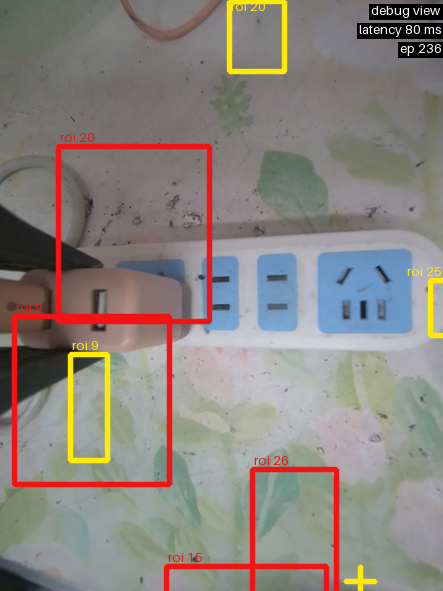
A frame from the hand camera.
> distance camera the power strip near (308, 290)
~0.106 m.
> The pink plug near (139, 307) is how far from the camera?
~0.078 m.
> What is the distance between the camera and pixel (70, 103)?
~0.174 m.
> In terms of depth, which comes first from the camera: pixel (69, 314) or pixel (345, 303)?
Pixel (69, 314).
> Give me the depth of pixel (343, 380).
~0.127 m.
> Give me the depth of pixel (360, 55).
~0.135 m.
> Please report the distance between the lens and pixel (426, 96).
~0.127 m.
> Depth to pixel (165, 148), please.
~0.157 m.
